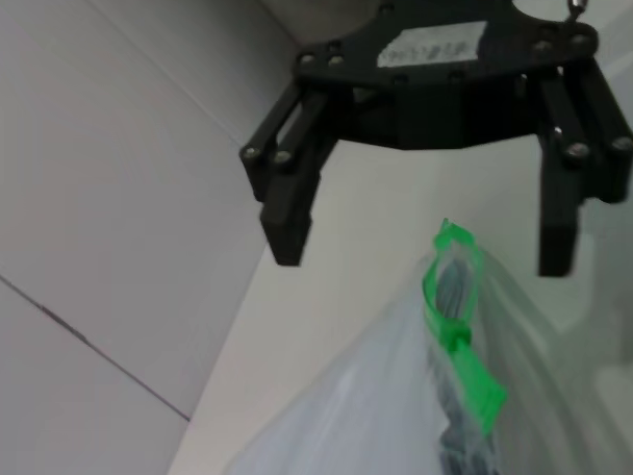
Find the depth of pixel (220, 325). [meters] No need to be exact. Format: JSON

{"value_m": 0.68}

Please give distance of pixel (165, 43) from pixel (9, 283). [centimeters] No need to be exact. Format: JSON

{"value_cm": 44}

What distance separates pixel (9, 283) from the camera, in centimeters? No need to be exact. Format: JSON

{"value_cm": 52}

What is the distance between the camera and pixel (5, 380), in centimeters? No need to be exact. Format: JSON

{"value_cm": 49}

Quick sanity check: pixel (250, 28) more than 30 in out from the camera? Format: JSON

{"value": true}

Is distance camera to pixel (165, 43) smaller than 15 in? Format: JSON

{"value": false}

